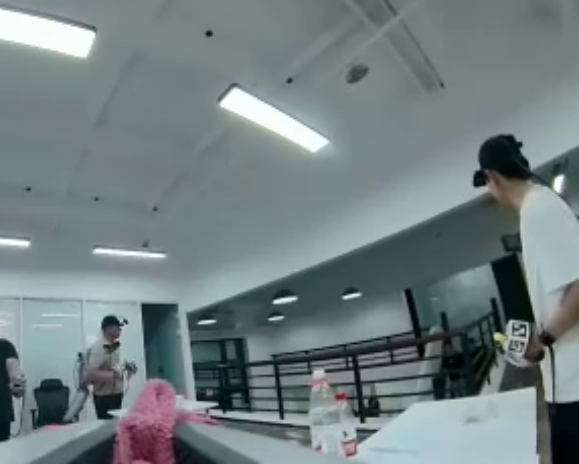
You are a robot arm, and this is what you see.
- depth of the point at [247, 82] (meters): 2.97
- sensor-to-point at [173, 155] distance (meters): 3.61
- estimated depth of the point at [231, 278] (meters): 4.92
